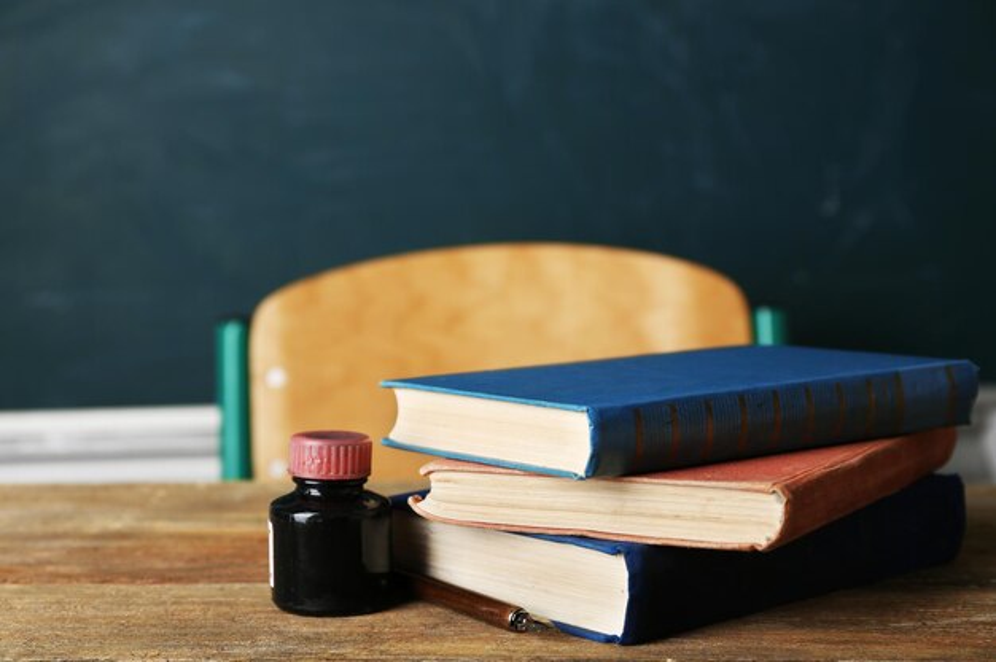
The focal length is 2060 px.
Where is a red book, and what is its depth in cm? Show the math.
Position in the image: (688, 495)
Opposite edges: (416, 510), (950, 452)
Size in the image = sqrt((950 - 416)^2 + (510 - 452)^2) = 537 px
Actual size ≈ 20.8 cm
Depth = focal length * actual size / size in the image = 2060 * 20.8 / 537 = 79.8 cm
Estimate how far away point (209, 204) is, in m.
1.77
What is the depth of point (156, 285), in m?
1.77
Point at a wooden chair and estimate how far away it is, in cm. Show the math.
Position in the image: (465, 330)
Opposite edges: (250, 373), (723, 277)
Size in the image = sqrt((723 - 250)^2 + (373 - 277)^2) = 483 px
Actual size ≈ 33.6 cm
Depth = focal length * actual size / size in the image = 2060 * 33.6 / 483 = 143.3 cm
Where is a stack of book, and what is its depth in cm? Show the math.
Position in the image: (680, 481)
Opposite edges: (398, 510), (947, 457)
Size in the image = sqrt((947 - 398)^2 + (510 - 457)^2) = 552 px
Actual size ≈ 21.9 cm
Depth = focal length * actual size / size in the image = 2060 * 21.9 / 552 = 81.7 cm
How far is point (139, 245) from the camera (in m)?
1.77
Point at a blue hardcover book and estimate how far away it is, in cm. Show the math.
Position in the image: (678, 409)
Opposite edges: (396, 424), (974, 390)
Size in the image = sqrt((974 - 396)^2 + (424 - 390)^2) = 579 px
Actual size ≈ 23.5 cm
Depth = focal length * actual size / size in the image = 2060 * 23.5 / 579 = 83.6 cm
